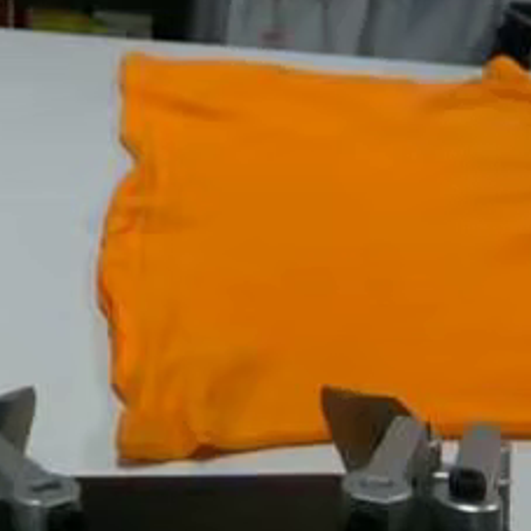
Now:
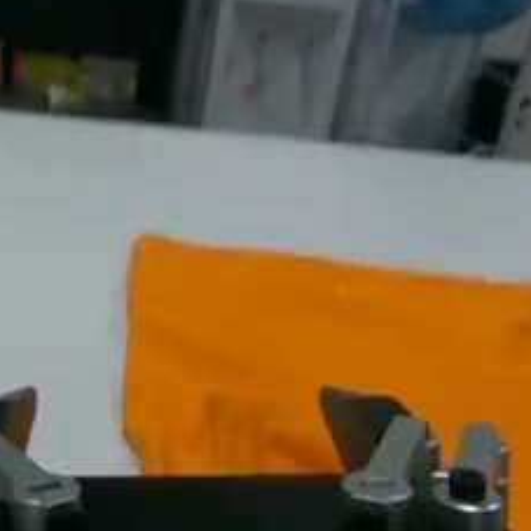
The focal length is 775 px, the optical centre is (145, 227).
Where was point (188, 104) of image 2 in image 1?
hidden
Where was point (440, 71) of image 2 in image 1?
[464, 19]
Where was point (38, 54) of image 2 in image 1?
[50, 9]
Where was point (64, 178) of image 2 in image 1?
[87, 88]
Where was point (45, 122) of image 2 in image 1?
[64, 40]
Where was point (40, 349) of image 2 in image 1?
[71, 235]
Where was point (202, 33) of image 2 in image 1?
out of view
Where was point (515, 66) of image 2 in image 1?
out of view
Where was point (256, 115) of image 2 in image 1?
hidden
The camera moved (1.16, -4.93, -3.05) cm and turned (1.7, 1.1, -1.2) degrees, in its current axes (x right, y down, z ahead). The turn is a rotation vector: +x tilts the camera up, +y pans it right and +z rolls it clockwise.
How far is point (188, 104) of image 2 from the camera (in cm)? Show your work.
Match in image 1: hidden, so can't triangulate
Estimated depth ≈ 184.8 cm
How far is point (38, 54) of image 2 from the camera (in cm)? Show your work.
Match in image 1: (50, 9)
Lens distortion: small
Corrected for the turn = (50, 9) rotated by (-1.7, -1.1, 1.2) degrees = (40, 31)
Shift in y = 31 − 54 = -23 px
Pixels from centre = 31 − 227 = -196 px
Depth = (focal length × move down − pixels from centre × move ahead) / shift = (775 × (-4.93) − (-196) × (-3.05)) / (-23) = (-3820.75 − 597.8) / (-23) = -4418.55 / (-23) = 192.1 cm
